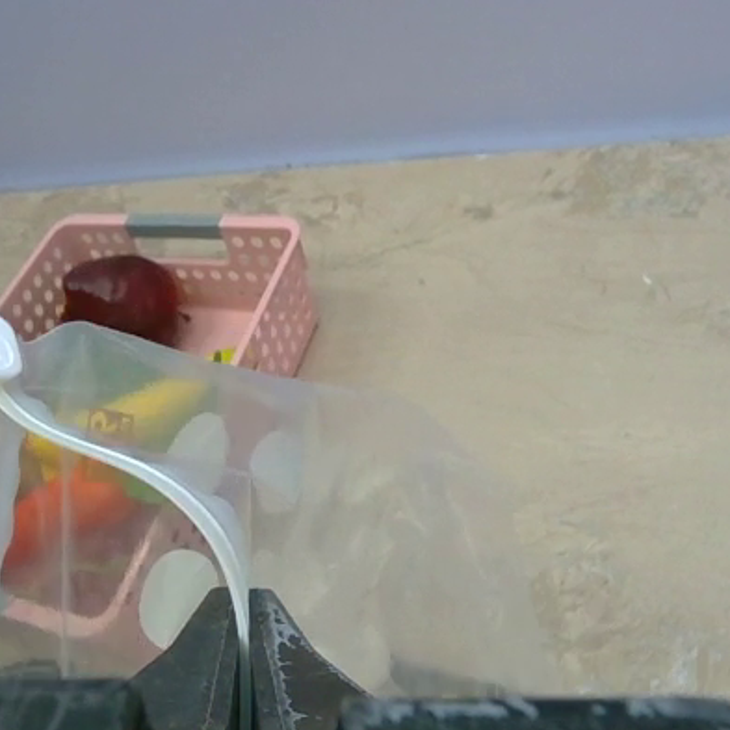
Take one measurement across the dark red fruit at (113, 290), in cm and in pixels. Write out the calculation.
True span ≈ 8.4 cm
Edges: (63, 279), (179, 306)
Span in the image = sqrt((179 - 63)^2 + (306 - 279)^2) = 119 px
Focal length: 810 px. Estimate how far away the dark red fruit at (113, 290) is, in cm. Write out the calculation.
Distance from the camera = focal length * true span / span in the image = 810 * 8.4 / 119 = 57.2 cm
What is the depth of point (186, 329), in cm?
61.1
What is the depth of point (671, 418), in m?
0.450
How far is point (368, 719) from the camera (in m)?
0.035
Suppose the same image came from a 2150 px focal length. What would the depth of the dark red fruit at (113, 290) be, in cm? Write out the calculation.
Distance from the camera = focal length * true span / span in the image = 2150 * 8.4 / 119 = 151.8 cm
